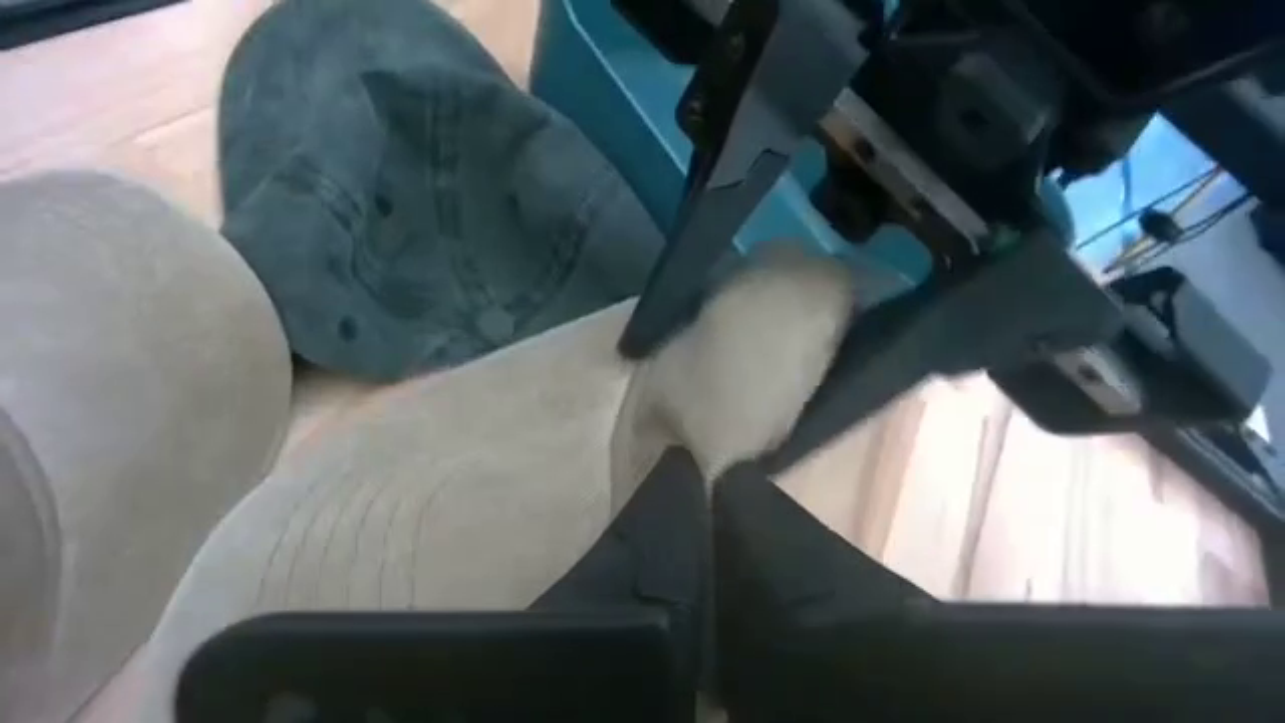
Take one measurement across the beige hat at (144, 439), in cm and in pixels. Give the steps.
Physical span ~ 13.6 cm
Opposite edges: (144, 189), (144, 639)
Span in pixels = 639 - 189 = 450 px
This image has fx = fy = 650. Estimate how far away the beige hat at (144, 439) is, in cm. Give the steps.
Distance from the camera = focal length * physical span / span in pixels = 650 * 13.6 / 450 = 19.6 cm
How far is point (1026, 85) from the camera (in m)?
0.137
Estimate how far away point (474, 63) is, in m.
0.272
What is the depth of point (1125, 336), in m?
0.161
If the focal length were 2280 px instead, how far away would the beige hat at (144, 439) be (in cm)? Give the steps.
Distance from the camera = focal length * physical span / span in pixels = 2280 * 13.6 / 450 = 68.9 cm
